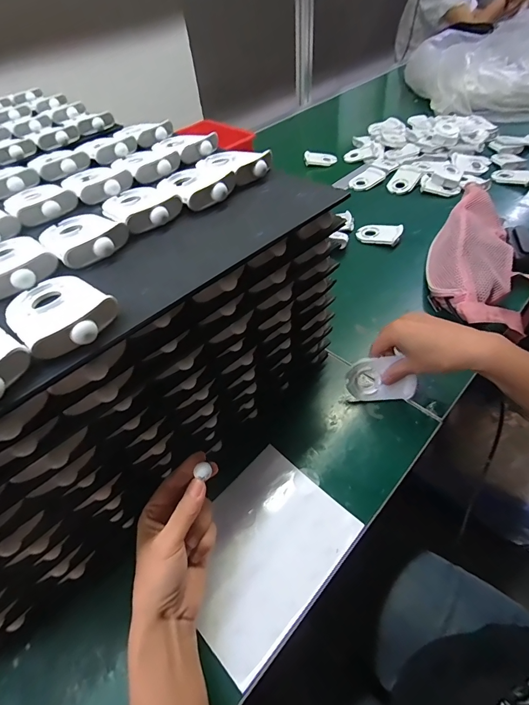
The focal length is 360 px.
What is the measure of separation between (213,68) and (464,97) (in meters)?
0.855

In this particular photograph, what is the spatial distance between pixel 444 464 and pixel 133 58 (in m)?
1.549

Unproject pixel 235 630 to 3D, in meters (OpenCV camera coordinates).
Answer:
(-0.025, 0.248, 0.319)

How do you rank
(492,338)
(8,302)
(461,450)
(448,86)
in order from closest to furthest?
(8,302), (492,338), (461,450), (448,86)

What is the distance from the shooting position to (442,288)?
53.8 centimetres

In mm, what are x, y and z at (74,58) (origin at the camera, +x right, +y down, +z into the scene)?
(-600, -933, 1127)

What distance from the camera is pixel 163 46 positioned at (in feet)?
3.817

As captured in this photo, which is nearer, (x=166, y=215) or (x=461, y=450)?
(x=166, y=215)

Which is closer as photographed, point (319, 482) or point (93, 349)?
point (93, 349)

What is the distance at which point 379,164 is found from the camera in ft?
2.874

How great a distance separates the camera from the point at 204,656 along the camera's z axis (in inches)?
12.18

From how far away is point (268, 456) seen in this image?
43.3 centimetres

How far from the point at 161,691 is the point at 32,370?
246mm

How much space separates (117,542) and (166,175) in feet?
1.275

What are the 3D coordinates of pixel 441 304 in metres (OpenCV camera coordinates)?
(0.275, -0.075, 0.551)

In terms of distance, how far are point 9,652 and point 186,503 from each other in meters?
0.217

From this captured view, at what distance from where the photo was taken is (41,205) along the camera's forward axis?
33.5cm

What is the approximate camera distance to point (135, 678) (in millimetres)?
261

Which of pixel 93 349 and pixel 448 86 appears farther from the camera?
pixel 448 86

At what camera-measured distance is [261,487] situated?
421 millimetres

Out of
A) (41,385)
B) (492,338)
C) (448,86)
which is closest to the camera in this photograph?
(41,385)

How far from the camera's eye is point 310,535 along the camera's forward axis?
0.367 metres

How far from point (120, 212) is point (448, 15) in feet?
6.604
